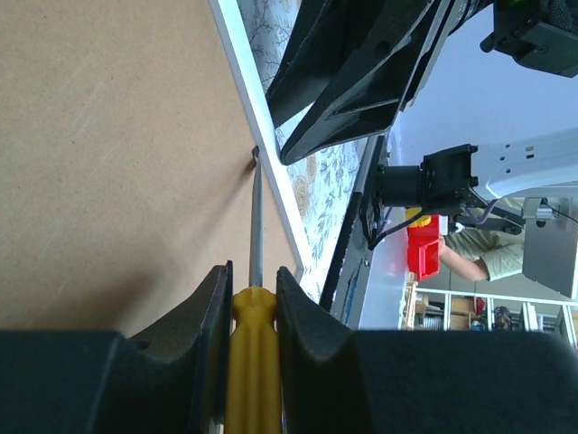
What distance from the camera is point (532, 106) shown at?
2.567ft

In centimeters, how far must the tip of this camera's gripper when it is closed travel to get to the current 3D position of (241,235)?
5.0

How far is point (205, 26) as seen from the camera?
0.165 m

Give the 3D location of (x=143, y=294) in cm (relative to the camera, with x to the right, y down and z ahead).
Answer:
(-5.1, 2.7, 13.1)

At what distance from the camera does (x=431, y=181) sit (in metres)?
0.559

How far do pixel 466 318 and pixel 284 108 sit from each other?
4.533 m

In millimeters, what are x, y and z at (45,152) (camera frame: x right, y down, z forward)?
(-64, -17, 97)

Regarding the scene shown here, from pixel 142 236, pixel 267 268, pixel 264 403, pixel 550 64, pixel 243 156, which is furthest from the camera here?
pixel 550 64

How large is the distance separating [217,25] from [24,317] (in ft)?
0.466

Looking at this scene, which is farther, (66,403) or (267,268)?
(267,268)

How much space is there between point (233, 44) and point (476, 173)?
433mm

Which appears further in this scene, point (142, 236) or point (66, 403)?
point (142, 236)

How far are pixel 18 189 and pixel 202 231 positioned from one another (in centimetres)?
8.0

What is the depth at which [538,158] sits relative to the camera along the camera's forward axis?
476 mm

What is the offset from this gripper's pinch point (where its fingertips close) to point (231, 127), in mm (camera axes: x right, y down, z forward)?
(-14, -64, 38)

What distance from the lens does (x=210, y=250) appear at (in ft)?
0.558

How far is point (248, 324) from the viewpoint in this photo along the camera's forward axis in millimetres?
108

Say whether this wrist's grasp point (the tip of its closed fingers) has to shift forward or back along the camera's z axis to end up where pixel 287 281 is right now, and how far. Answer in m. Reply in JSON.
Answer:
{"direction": "back", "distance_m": 0.028}

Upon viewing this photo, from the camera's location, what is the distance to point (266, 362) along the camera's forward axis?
0.098m

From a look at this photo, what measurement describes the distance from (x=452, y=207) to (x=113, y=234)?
508mm

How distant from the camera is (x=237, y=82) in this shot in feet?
0.623

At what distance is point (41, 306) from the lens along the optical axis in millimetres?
96

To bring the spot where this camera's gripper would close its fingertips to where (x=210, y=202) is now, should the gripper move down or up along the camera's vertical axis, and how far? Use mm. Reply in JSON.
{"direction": "up", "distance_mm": 27}

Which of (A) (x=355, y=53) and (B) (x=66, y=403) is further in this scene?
(A) (x=355, y=53)

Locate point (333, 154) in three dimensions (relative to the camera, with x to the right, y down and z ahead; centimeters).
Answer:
(4.7, -6.8, 42.8)

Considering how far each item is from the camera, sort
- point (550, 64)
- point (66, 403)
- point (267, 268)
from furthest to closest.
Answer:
point (550, 64) > point (267, 268) > point (66, 403)

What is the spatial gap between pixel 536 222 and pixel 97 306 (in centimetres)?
127.8
